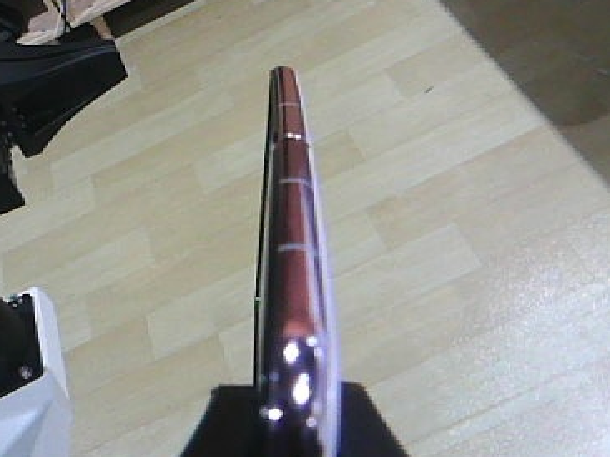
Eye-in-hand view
The distance from the camera to the surface at (534, 24) is 1.80 m.
From the viewpoint of this photo, the surface at (344, 373) is 1.40 m away.
Measured from the camera, the surface at (153, 291) is 1.67 m away.
The straight-line distance between the surface at (344, 373) and the surface at (110, 7) is 1.37 m.
Looking through the camera, the surface at (394, 112) is about 1.77 m away.
The distance between the camera and the surface at (597, 304) comes out to 1.33 m.
The depth of the surface at (112, 12) is 2.42 m.
